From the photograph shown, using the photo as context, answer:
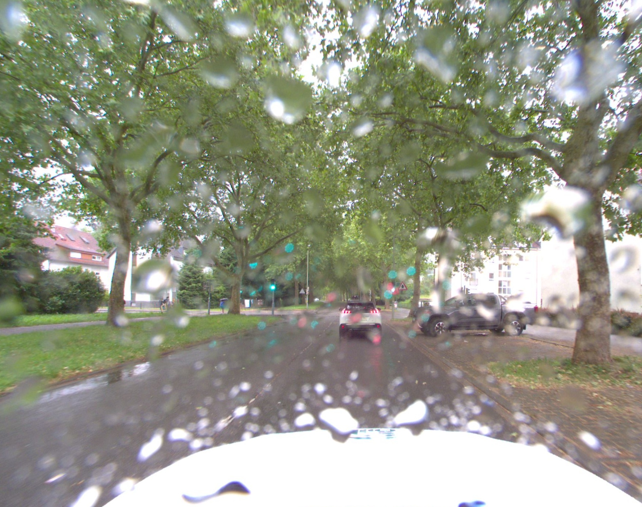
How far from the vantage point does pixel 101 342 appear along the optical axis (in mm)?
11403

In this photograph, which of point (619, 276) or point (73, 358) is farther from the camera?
point (619, 276)

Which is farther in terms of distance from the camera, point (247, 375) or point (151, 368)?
point (151, 368)

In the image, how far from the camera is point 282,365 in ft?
26.8

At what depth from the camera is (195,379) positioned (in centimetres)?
702

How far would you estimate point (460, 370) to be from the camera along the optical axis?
7007 millimetres

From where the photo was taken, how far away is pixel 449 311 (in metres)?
13.9

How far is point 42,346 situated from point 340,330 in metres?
8.89

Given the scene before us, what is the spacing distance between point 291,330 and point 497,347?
9816 millimetres

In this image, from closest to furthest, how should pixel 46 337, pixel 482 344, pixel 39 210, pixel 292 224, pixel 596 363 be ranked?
pixel 596 363 < pixel 482 344 < pixel 46 337 < pixel 39 210 < pixel 292 224

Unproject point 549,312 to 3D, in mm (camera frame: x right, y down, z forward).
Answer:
(12901, 3214, 18224)

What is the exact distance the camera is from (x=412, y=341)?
41.1ft

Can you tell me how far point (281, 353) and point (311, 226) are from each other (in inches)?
734

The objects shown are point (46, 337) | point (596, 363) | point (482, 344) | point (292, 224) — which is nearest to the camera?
point (596, 363)

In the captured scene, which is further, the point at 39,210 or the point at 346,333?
the point at 39,210

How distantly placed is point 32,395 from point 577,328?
9987 mm

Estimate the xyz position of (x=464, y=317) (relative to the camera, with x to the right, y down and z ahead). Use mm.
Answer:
(6025, 2644, 13959)

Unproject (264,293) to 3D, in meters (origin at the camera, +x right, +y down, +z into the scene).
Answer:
(-10.37, 7.80, 68.81)

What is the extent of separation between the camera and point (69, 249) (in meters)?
60.4

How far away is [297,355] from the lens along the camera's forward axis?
31.2 ft

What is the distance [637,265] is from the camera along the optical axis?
773 inches

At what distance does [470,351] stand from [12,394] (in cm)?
995

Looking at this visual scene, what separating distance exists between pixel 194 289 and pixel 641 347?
163 feet
